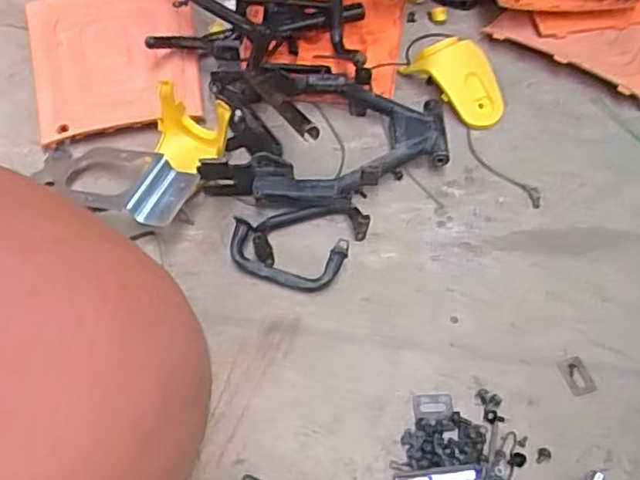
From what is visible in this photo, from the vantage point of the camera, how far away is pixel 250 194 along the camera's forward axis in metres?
0.830

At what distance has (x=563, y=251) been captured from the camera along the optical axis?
0.801 m

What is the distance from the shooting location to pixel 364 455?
0.649m

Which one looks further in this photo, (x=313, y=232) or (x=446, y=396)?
(x=313, y=232)

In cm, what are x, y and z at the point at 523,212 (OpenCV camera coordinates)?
(27.5, -3.7, 83.0)

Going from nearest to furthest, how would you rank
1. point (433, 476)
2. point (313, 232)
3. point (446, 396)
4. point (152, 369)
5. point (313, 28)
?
point (152, 369) → point (433, 476) → point (446, 396) → point (313, 232) → point (313, 28)

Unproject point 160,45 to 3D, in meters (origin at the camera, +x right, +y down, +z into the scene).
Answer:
(-0.245, -0.299, 0.946)

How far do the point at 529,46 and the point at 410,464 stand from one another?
70.3cm

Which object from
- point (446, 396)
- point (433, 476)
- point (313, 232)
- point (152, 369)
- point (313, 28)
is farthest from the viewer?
point (313, 28)

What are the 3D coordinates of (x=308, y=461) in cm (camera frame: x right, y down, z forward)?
(-1.2, 23.4, 65.0)

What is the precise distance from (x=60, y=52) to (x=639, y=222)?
89.5cm

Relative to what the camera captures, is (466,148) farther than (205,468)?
Yes

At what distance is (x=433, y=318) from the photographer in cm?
74.2

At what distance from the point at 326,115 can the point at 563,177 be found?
35.9 centimetres

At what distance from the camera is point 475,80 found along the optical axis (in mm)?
921

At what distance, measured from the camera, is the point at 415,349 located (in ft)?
2.367

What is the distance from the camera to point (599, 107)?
0.947m

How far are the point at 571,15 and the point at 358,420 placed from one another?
2.487 ft

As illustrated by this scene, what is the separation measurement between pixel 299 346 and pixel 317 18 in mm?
536

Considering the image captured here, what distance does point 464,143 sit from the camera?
89.6 cm

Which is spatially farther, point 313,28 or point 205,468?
point 313,28

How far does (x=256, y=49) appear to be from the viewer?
3.170 ft

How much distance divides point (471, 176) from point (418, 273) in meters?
0.188
